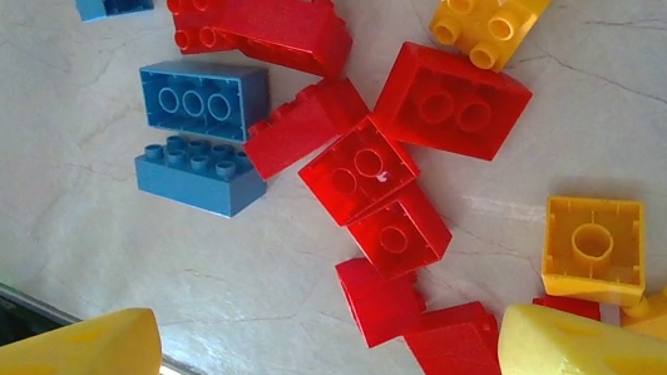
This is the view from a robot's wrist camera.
If someone viewed this photo upside down, would the red lego at (439, 102) look lower than the yellow lego at (494, 0) to them?
(A) no (B) yes
=> A
Which half of the photo should I crop off to remove the red lego at (439, 102), right or left?
(A) left (B) right
=> B
After a quarter turn clockwise of the image, which of the red lego at (439, 102) or the yellow lego at (494, 0) lies closer to the left edge?
(A) the red lego (B) the yellow lego
=> A
A vertical line starts at the photo's centre and slides sideways. To cross the yellow lego at (494, 0) before reaching a side edge, which way should it slide, left or right?
(A) left (B) right
=> B
